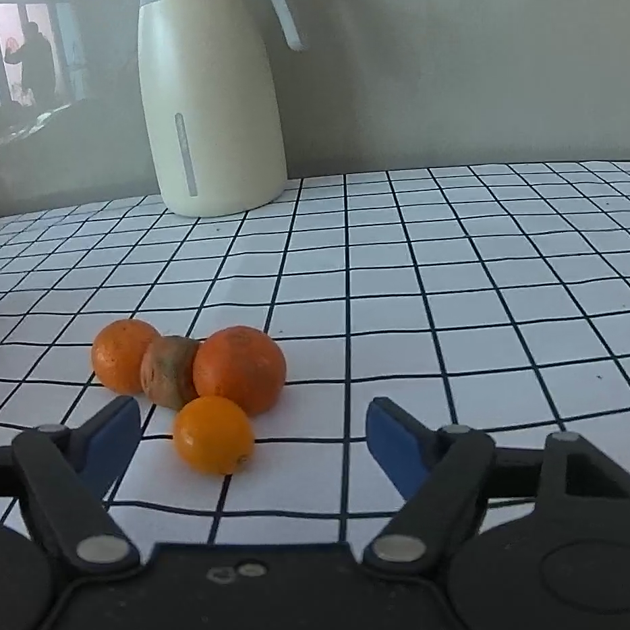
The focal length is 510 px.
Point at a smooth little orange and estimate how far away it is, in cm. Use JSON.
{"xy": [240, 363], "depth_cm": 21.3}
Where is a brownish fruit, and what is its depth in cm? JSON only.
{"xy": [169, 357], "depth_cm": 22.7}
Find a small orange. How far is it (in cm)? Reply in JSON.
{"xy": [121, 345], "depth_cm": 24.2}
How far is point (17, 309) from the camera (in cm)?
36.7
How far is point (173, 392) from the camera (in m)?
0.225
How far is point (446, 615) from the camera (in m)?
0.044
